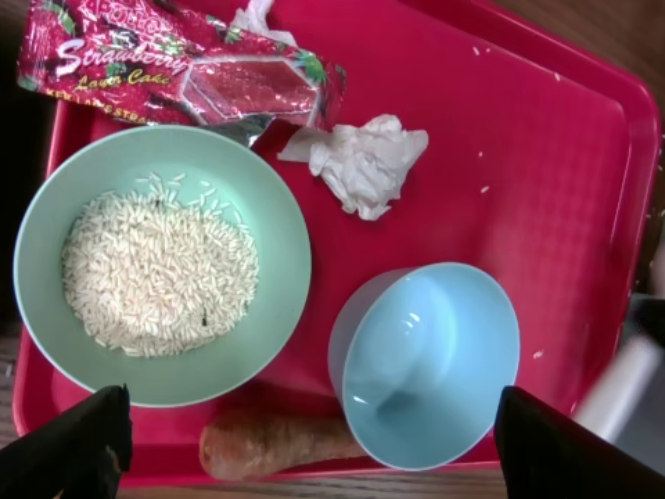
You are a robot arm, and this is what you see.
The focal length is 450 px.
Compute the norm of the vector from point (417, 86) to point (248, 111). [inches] 4.8
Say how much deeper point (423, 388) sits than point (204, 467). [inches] 3.0
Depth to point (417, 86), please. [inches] 10.9
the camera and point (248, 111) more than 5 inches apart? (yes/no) Yes
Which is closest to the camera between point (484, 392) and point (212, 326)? point (212, 326)
